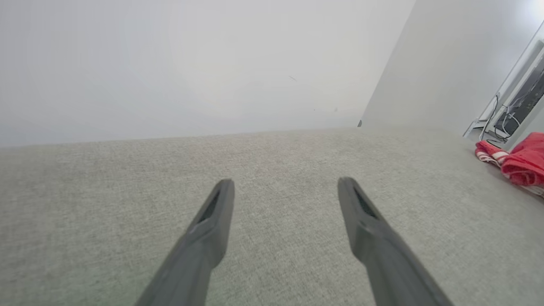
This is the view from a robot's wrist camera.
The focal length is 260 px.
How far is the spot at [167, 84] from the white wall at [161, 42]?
5.8 centimetres
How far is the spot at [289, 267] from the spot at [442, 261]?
11.7 centimetres
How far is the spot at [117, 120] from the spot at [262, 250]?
31.6 centimetres
